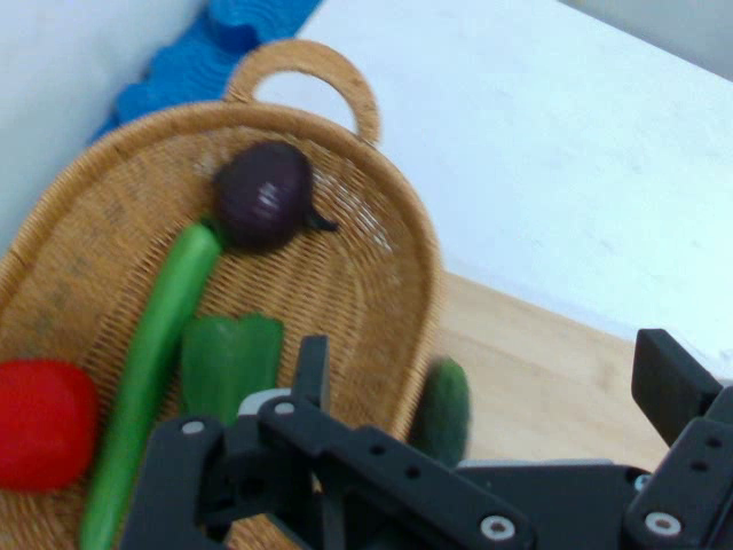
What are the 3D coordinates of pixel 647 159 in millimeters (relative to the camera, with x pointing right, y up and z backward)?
(262, 107, -653)

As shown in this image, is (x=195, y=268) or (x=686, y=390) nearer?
(x=686, y=390)

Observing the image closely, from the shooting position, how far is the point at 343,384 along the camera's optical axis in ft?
1.560

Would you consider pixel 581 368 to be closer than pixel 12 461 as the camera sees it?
No

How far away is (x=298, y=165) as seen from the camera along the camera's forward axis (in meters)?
0.474

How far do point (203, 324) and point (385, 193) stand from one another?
159 millimetres

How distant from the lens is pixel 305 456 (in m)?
0.123

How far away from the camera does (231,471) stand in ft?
0.419

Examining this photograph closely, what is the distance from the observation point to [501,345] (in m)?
0.556

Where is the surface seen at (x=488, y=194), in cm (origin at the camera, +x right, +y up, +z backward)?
(10.8, 7.1, -61.8)

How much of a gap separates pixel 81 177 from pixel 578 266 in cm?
39.8

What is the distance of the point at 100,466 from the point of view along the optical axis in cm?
42.5

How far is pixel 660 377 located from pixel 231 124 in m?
0.386

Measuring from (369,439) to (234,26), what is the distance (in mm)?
571

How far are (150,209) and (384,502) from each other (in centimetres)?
41.5

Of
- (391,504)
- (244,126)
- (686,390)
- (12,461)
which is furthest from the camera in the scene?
(244,126)

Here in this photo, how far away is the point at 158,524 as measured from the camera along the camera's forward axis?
0.102 metres

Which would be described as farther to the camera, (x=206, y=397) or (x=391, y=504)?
(x=206, y=397)

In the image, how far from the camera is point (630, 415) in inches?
21.53

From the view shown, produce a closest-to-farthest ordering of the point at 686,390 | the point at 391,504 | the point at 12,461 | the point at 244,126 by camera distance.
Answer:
the point at 391,504
the point at 686,390
the point at 12,461
the point at 244,126

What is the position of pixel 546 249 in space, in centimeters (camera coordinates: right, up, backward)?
(15.6, 2.2, -60.2)

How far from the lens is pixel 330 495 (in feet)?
0.397

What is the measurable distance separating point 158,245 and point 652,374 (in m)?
0.378
